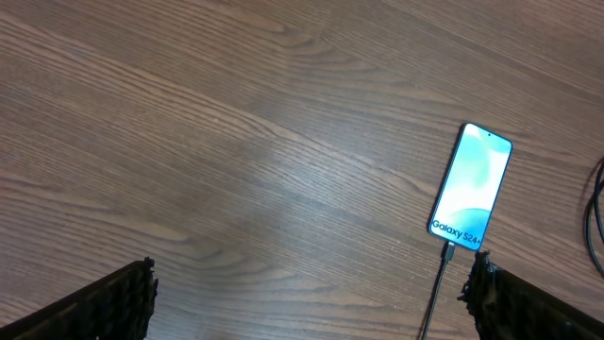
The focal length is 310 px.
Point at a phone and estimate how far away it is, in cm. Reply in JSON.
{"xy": [470, 187], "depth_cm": 39.9}
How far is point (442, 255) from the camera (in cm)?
39.4
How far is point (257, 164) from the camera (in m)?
0.37
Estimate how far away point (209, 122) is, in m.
0.37
